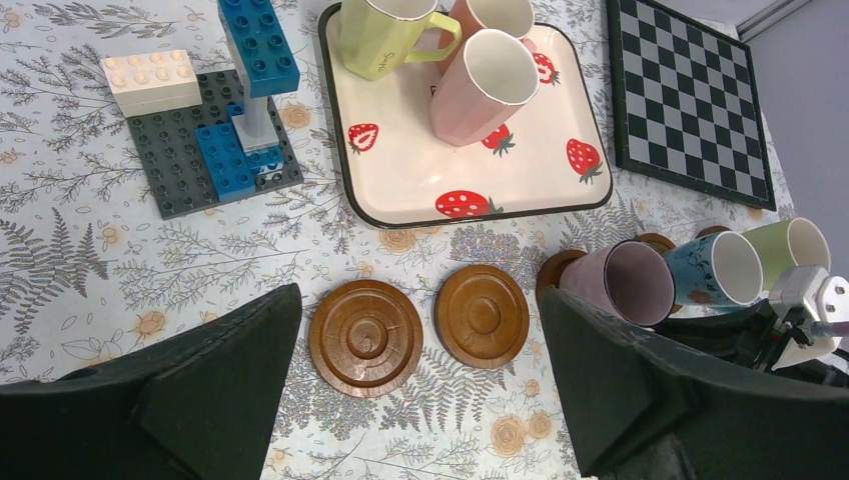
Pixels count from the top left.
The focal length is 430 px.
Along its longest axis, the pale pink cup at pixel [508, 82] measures 0.13 meters.
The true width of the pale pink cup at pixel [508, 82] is 0.07 meters.
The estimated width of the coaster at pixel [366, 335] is 0.11 meters.
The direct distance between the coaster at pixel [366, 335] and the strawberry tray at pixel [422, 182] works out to 0.18 meters.
